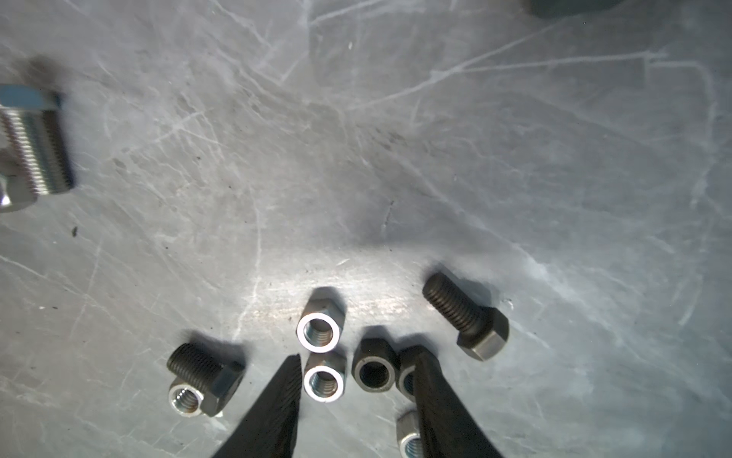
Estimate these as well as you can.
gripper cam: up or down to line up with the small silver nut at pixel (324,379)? down
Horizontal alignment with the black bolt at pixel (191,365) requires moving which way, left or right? left
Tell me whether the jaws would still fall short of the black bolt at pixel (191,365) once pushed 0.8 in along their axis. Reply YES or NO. YES
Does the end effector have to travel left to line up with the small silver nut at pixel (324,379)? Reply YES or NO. YES
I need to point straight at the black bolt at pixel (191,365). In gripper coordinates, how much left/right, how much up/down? left by 3.7 in; down by 1.9 in
